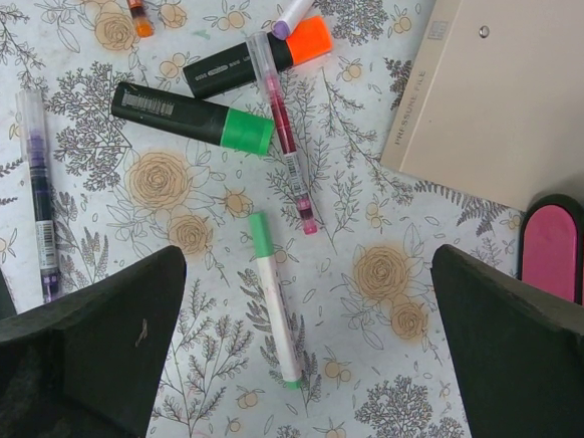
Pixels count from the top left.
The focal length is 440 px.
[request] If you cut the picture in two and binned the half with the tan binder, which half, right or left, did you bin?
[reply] right
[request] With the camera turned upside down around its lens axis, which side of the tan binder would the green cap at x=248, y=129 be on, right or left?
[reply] right
